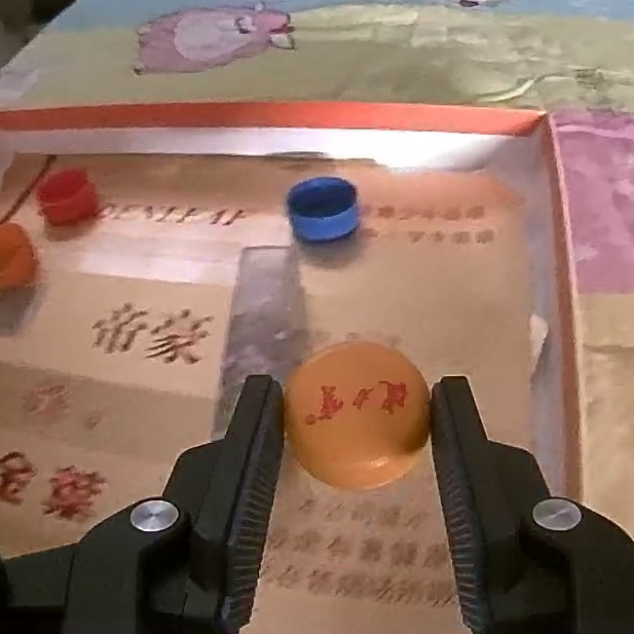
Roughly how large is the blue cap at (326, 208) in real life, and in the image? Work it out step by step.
Actual span ≈ 2.8 cm
Endpoints: (288, 213), (357, 205)
Span in pixels = √((357 - 288)² + (213 - 205)²) = 69 px
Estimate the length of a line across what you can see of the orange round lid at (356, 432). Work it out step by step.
Actual span ≈ 3.0 cm
Endpoints: (356, 341), (356, 489)
Span in pixels = 489 - 341 = 148 px
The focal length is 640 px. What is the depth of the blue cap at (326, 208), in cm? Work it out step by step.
Depth = focal length · actual span / span in pixels = 640 · 2.8 / 69 = 26.0 cm
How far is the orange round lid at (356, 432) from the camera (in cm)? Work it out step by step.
Depth = focal length · actual span / span in pixels = 640 · 3.0 / 148 = 13.0 cm
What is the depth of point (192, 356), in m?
0.221
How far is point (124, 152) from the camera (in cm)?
31.3
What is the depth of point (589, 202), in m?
0.272
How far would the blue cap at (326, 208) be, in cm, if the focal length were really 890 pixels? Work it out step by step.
Depth = focal length · actual span / span in pixels = 890 · 2.8 / 69 = 36.1 cm
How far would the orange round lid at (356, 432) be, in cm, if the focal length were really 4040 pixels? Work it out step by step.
Depth = focal length · actual span / span in pixels = 4040 · 3.0 / 148 = 81.9 cm
